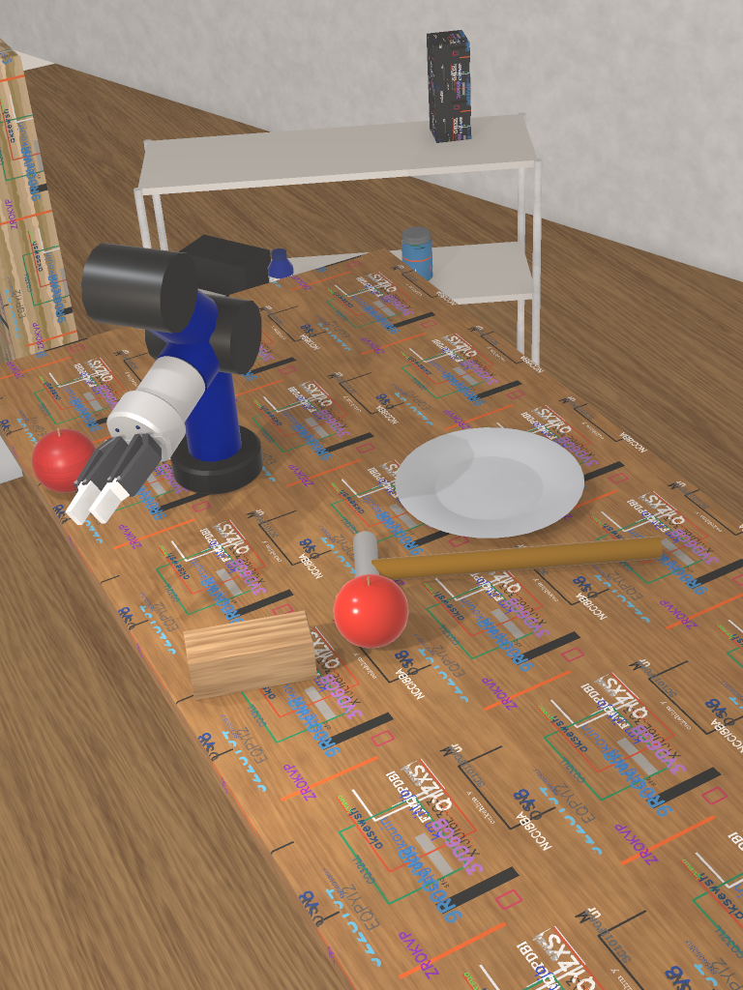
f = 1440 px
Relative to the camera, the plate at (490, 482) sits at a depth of 1.73m.
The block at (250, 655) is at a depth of 1.44m.
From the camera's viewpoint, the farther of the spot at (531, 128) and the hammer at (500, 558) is the spot at (531, 128).
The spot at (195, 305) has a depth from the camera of 1.57m.
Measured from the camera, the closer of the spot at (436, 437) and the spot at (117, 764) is the spot at (436, 437).
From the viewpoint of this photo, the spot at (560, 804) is 1.33m away.
